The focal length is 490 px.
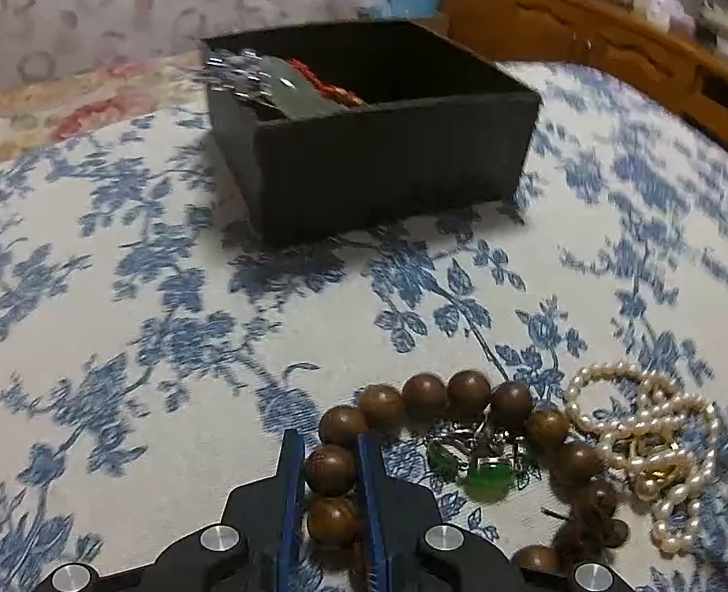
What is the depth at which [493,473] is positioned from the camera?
5.15 inches

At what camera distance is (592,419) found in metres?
0.14

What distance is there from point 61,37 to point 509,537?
2091mm

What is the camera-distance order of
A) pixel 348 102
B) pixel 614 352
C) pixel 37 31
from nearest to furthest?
pixel 614 352 < pixel 348 102 < pixel 37 31

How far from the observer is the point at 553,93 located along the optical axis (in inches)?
13.79

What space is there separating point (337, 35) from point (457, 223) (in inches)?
5.45

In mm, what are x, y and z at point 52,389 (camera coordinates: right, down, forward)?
(-106, 31, 139)

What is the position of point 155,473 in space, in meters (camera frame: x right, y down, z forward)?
(-0.059, 0.051, 0.124)

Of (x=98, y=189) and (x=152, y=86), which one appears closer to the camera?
(x=98, y=189)

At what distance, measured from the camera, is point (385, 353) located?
0.16 meters

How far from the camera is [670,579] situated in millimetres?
106

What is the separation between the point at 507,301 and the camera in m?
0.18

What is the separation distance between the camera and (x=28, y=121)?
2.989 feet

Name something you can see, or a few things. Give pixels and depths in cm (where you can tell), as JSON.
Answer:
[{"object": "wooden bead bracelet", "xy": [471, 391]}, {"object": "floral bedspread", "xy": [17, 340], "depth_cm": 15.1}]

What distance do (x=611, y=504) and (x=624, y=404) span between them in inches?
1.89

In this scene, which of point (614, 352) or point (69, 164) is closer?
point (614, 352)

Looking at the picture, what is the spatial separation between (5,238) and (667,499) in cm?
29.9

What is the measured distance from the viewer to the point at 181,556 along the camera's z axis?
0.225ft
